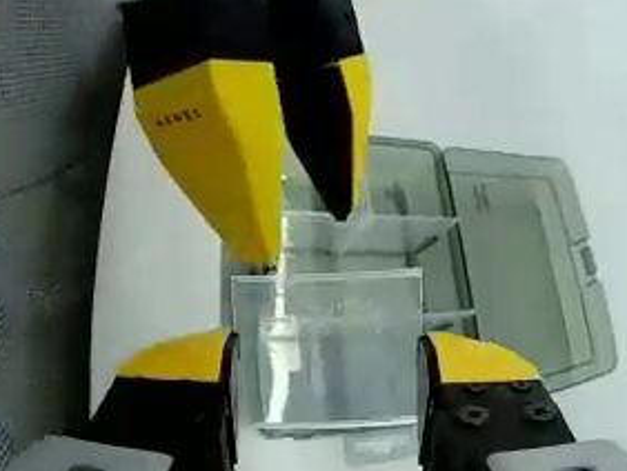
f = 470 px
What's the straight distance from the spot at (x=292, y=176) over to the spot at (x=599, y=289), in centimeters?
My estimate is 22.6 centimeters.
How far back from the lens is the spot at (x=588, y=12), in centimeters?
I'd say 52.3 centimeters.
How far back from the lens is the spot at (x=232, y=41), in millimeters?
The camera is 78 millimeters from the spot at (x=232, y=41).
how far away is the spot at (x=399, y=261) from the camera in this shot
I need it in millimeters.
Estimated at 294 millimeters.
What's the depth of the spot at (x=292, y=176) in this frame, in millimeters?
About 289 millimeters from the camera.
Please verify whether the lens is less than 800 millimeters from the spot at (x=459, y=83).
Yes
